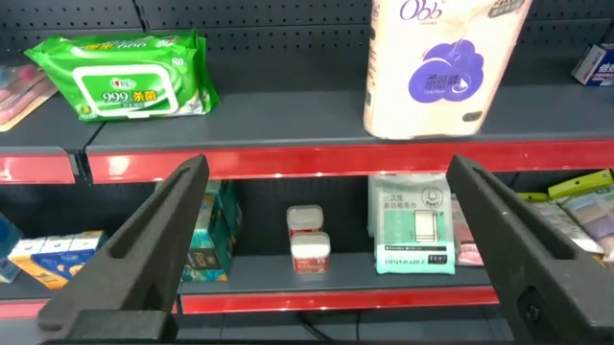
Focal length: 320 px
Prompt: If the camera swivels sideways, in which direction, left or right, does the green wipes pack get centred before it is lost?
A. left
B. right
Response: A

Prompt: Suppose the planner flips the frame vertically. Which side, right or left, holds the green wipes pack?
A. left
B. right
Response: A

